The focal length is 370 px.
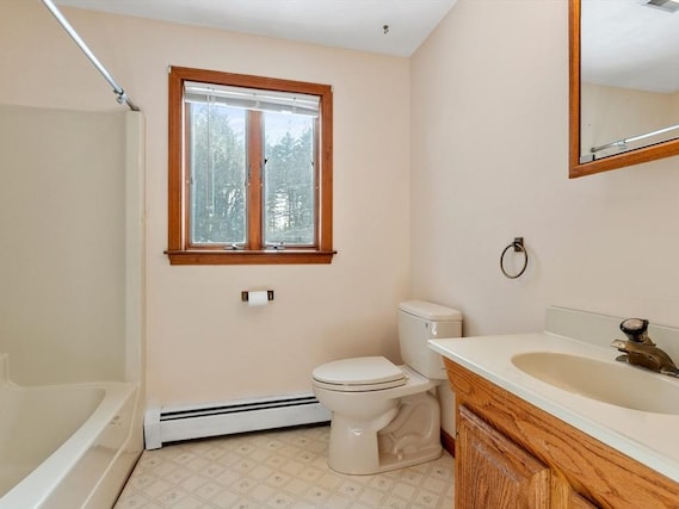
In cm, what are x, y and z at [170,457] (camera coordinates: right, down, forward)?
(-86, 103, 191)

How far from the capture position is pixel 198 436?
6.66 ft

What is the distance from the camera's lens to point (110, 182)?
198 centimetres

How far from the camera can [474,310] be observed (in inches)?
68.1

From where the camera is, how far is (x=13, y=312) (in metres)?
1.84

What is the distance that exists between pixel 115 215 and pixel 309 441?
63.5 inches

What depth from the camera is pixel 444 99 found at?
201 cm

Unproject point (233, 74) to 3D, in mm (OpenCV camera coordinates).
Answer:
(-612, -1040, 2154)

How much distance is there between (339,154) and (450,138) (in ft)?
2.28

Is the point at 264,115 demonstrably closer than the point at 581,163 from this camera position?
No

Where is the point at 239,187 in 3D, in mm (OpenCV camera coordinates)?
(-600, -401, 2238)

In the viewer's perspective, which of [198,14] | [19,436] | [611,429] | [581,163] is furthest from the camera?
[198,14]

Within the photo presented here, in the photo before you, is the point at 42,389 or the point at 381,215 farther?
the point at 381,215

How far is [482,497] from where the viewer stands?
0.93 meters

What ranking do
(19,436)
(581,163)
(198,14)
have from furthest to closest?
(198,14), (19,436), (581,163)

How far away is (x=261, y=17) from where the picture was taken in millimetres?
2022

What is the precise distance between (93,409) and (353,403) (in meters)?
1.24

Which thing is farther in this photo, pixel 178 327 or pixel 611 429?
pixel 178 327

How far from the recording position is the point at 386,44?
228 cm

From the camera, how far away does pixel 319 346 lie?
2301mm

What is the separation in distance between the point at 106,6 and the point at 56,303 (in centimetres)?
156

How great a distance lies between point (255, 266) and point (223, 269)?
0.18m

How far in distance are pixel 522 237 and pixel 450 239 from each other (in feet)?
1.74
